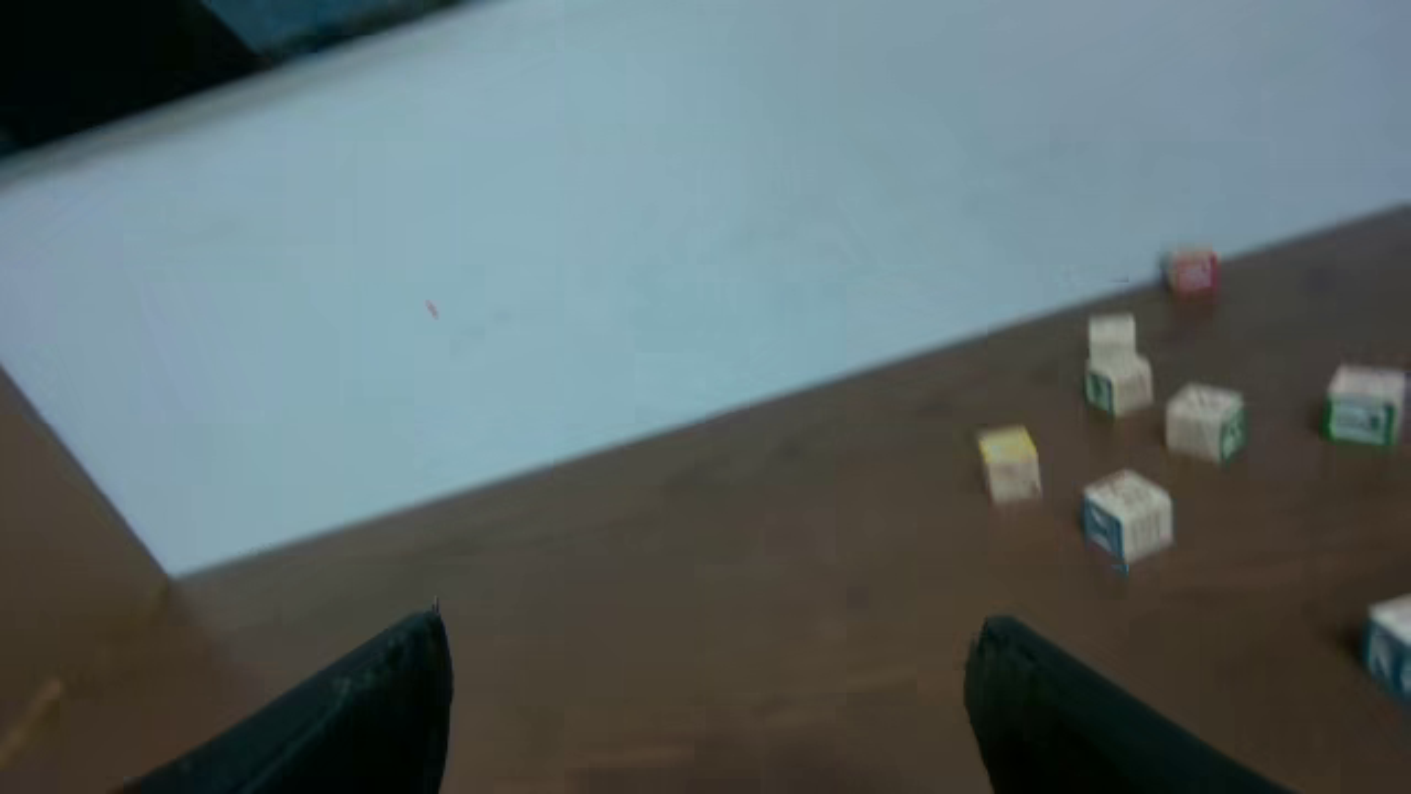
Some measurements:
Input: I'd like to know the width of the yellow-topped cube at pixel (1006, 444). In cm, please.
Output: 3.0 cm, roughly.
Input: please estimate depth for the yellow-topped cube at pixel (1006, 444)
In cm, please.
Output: Approximately 44.3 cm.
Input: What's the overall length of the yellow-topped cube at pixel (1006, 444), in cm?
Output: I'd put the yellow-topped cube at pixel (1006, 444) at 4.4 cm.
